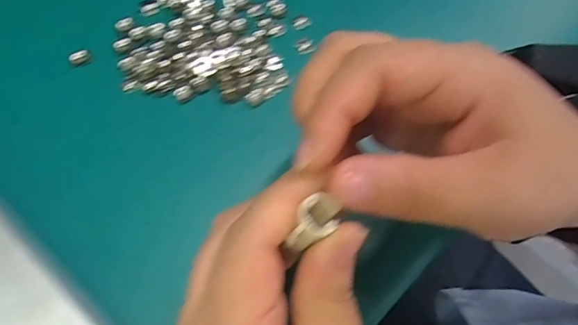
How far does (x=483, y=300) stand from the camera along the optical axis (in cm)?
33.0

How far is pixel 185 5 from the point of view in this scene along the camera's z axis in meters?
0.266

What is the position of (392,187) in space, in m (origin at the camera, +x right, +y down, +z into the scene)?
(0.034, 0.008, 0.144)

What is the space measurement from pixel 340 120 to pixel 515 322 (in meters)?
0.229

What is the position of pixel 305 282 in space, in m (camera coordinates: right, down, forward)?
(0.005, 0.040, 0.147)

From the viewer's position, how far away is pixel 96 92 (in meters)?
0.243

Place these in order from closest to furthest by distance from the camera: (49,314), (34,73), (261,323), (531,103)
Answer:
(261,323) → (531,103) → (49,314) → (34,73)

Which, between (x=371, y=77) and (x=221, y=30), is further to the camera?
(x=221, y=30)

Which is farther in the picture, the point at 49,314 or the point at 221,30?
the point at 221,30

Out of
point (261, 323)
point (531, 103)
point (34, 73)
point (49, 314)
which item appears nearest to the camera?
point (261, 323)

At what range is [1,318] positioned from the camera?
17.3 centimetres

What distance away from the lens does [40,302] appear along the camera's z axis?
0.579ft

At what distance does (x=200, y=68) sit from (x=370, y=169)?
13.5 centimetres

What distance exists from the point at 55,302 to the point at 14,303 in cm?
1.5

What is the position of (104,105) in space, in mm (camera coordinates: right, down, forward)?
(-100, -31, 239)

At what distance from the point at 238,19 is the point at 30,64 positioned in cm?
11.8

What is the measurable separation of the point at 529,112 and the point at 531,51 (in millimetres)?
59

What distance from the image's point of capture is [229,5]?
266 millimetres

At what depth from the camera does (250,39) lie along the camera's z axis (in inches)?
10.21

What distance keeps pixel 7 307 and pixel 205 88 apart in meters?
0.137

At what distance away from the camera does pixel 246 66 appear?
9.85 inches

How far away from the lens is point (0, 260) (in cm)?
18.0

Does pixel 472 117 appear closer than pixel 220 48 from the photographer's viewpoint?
Yes
